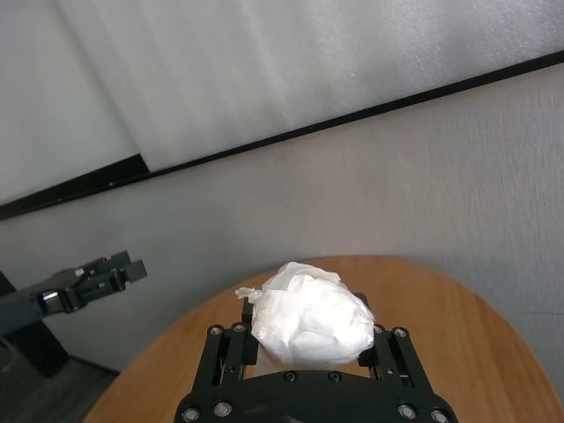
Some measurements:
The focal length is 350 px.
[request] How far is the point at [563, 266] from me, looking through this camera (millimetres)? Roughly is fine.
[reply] 458
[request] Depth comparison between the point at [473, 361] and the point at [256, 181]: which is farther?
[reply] point at [256, 181]
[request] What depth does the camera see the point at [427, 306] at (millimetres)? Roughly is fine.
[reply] 448
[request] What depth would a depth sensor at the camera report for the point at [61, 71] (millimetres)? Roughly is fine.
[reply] 755
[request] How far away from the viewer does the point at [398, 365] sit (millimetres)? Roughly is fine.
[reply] 129
